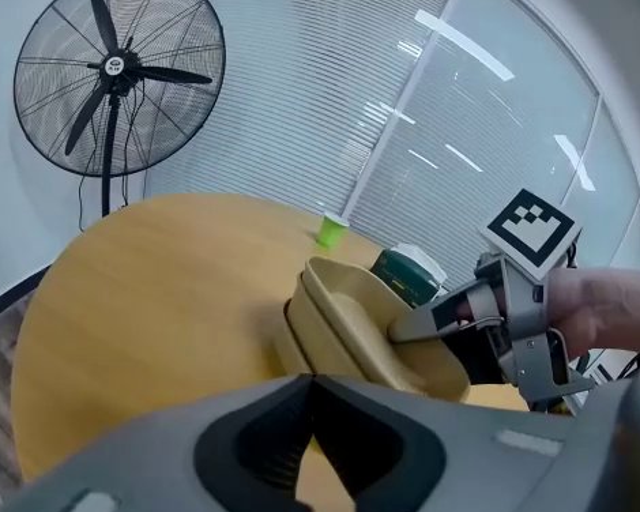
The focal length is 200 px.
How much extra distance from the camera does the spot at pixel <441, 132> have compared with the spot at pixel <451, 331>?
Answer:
Along the viewing axis, the spot at pixel <441, 132> lies beyond the spot at pixel <451, 331> by 24.3 inches.
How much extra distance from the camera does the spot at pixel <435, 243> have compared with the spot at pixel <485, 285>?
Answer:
Along the viewing axis, the spot at pixel <435, 243> lies beyond the spot at pixel <485, 285> by 31.5 inches.
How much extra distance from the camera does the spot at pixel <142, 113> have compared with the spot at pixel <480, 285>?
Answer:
Along the viewing axis, the spot at pixel <142, 113> lies beyond the spot at pixel <480, 285> by 16.3 inches.
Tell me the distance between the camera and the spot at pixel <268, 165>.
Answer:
The scene depth at the spot at pixel <268, 165> is 34.2 inches.
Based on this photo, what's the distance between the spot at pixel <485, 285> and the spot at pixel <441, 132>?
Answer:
The vector from the spot at pixel <485, 285> to the spot at pixel <441, 132> has a length of 36.4 inches.
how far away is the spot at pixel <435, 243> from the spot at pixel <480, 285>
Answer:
The estimated distance from the spot at pixel <435, 243> to the spot at pixel <480, 285> is 35.9 inches.
